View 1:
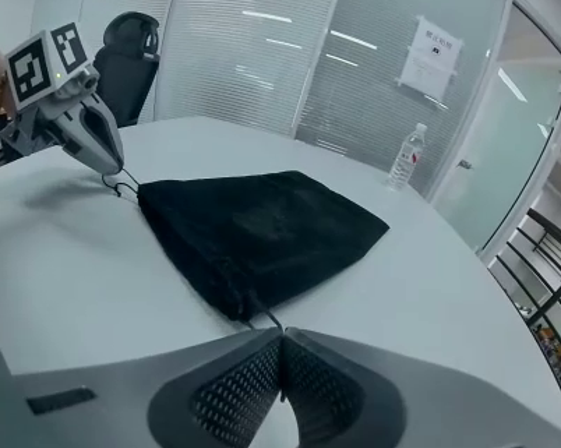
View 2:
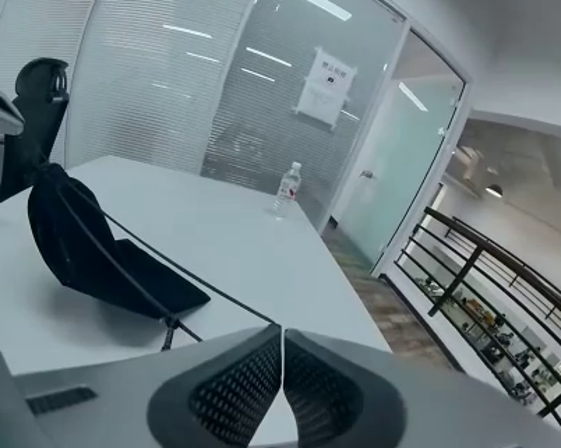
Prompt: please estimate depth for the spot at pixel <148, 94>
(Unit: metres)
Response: 1.122 m.

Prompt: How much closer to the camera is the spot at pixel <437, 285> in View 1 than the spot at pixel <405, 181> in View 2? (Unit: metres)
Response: 1.694 m.

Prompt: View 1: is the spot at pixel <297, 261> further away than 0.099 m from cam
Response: Yes.

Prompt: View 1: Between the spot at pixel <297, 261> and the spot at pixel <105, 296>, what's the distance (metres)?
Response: 0.175 m.

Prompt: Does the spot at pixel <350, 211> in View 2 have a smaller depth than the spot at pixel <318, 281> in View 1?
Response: No.

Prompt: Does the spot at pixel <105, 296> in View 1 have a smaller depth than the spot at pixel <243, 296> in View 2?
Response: Yes.

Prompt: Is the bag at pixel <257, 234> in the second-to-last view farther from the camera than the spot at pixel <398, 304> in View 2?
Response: No.

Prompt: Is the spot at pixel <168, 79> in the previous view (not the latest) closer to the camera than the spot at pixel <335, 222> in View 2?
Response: Yes.

